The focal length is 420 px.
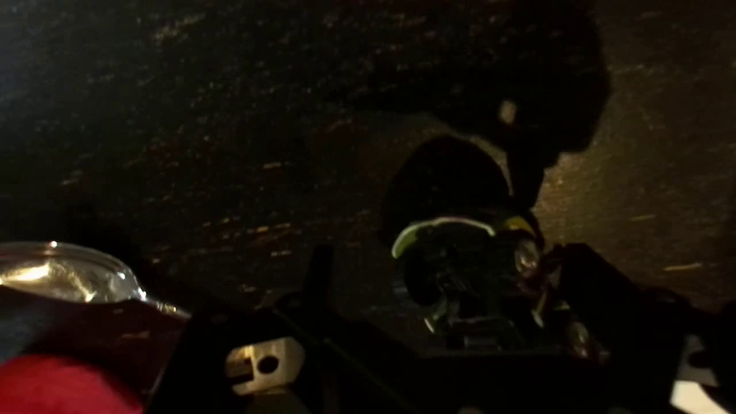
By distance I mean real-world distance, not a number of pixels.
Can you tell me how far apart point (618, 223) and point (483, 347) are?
0.275ft

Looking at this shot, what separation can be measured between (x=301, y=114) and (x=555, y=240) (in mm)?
125

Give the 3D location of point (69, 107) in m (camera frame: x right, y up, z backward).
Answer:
(-0.124, 0.042, -0.173)

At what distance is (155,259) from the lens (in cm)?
21.6

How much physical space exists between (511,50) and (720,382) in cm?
11.7

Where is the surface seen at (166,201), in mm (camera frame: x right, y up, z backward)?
(-95, 4, -196)

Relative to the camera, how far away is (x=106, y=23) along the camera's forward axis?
0.154 metres

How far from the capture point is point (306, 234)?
7.88 inches

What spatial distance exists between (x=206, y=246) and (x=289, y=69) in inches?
3.97

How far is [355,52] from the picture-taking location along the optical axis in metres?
0.153

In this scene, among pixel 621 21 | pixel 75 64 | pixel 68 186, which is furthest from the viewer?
pixel 68 186

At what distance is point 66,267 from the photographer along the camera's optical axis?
0.202m

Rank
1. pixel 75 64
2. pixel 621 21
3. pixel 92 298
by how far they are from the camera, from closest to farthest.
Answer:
pixel 621 21, pixel 75 64, pixel 92 298

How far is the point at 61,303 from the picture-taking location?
0.240m

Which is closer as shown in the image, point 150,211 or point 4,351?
point 150,211

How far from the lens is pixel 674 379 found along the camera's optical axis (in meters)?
0.081

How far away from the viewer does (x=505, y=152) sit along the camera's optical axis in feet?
0.558

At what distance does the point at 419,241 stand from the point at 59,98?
0.157 m

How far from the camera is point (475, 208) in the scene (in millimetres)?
167

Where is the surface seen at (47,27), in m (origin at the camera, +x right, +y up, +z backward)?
(-0.120, 0.068, -0.156)

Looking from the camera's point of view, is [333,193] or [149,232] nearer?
[333,193]

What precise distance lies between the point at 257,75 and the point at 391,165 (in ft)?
0.208

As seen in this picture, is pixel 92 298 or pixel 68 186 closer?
pixel 68 186
